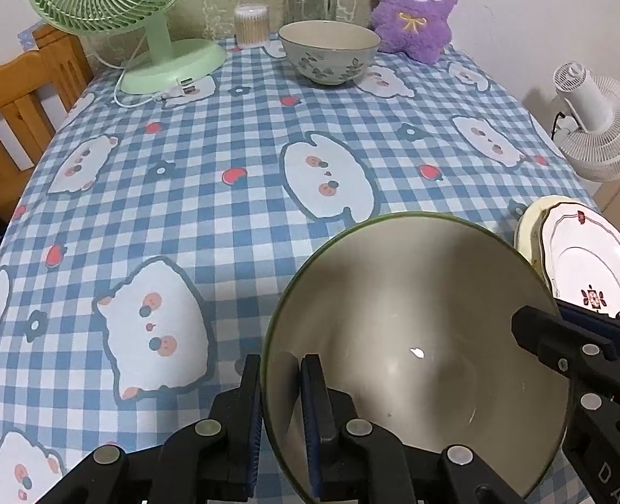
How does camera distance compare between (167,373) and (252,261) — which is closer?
(167,373)

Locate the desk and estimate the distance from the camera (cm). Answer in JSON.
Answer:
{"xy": [223, 181], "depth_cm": 28.6}

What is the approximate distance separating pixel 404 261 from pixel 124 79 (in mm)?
490

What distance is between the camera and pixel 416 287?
5.90 inches

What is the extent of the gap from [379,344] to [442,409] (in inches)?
1.94

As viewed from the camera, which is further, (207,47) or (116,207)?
(207,47)

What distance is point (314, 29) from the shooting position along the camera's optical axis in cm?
38.4

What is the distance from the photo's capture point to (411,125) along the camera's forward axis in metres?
0.351

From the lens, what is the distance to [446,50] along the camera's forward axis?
1.726 feet

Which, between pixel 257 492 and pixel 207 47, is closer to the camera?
pixel 257 492

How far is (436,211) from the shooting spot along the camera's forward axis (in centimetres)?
27.8

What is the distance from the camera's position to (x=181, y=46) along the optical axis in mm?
443

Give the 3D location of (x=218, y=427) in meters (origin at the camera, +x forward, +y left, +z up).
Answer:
(0.073, 0.023, -0.044)

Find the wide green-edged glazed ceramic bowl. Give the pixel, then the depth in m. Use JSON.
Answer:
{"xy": [416, 358], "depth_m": 0.156}

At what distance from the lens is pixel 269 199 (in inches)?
10.81

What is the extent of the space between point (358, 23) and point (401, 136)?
0.359 m

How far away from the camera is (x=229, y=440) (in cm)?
7.2

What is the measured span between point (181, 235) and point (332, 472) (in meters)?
0.226

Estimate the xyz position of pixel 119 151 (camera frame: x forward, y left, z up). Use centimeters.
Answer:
(31.5, 20.9, 11.8)
